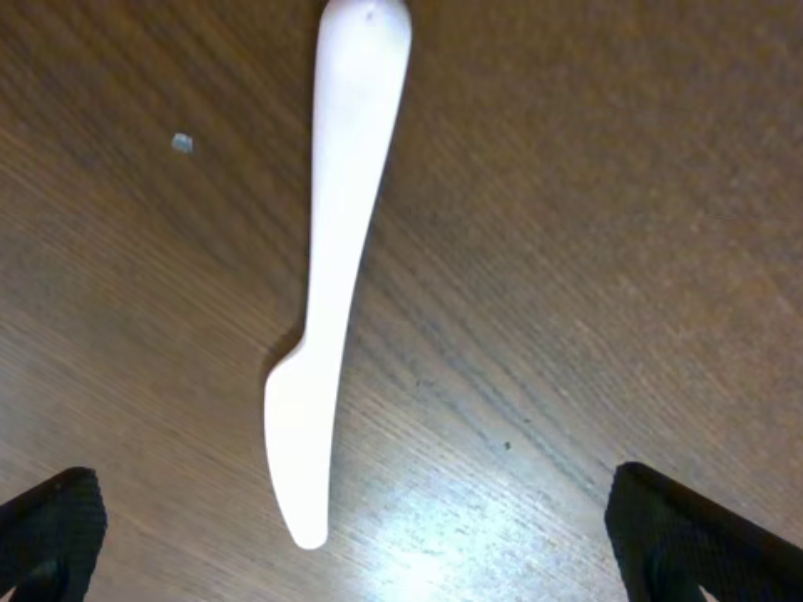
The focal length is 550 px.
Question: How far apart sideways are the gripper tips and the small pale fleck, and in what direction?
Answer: Just about 0.045m to the left.

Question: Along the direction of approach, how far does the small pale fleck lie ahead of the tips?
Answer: 0.073m from the fingertips.

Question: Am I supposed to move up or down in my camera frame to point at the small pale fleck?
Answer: It's up.

